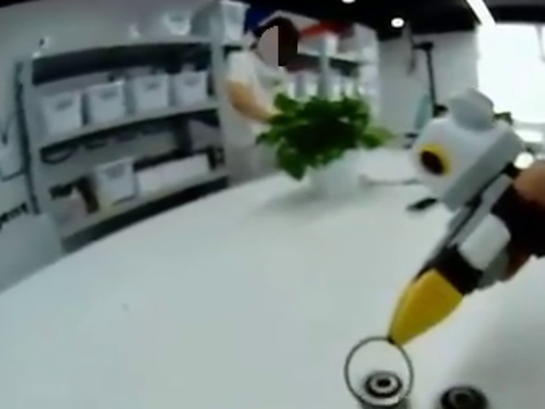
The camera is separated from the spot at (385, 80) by 4.93 m.
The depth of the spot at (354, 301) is 0.39 m.
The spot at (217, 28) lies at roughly 2.55 m from the camera.
